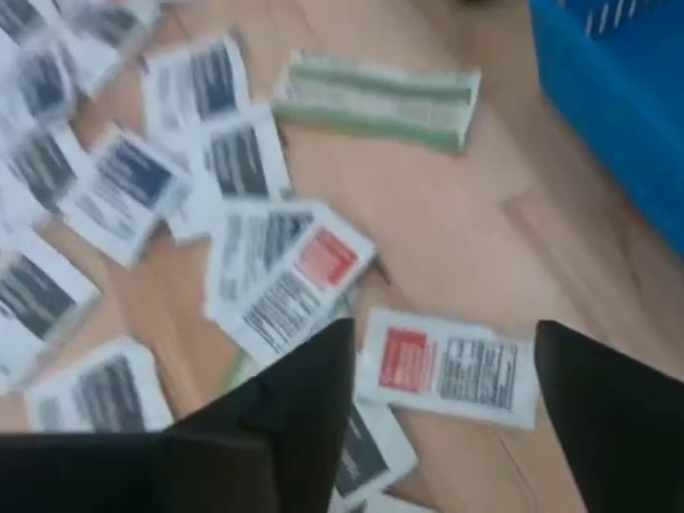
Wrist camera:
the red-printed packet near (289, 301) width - 3 cm
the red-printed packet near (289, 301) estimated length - 6 cm
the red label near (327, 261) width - 2 cm
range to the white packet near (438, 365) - 17 cm
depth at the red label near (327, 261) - 18 cm
